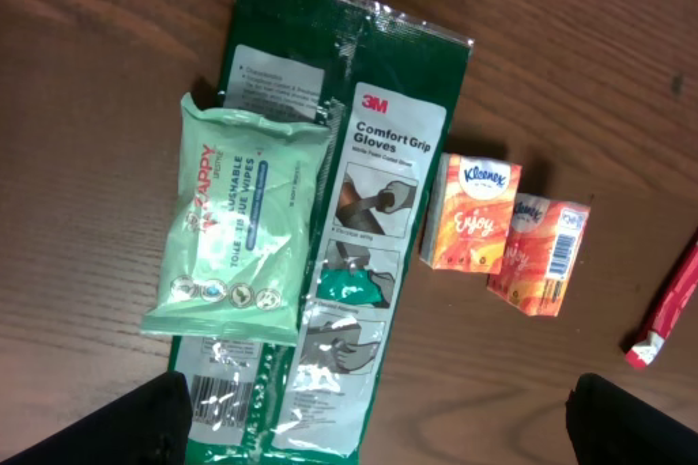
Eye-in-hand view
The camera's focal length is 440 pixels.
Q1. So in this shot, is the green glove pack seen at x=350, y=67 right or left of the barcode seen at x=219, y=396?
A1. Right

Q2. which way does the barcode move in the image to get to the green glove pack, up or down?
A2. Up

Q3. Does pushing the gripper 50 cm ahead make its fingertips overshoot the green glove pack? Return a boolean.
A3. True

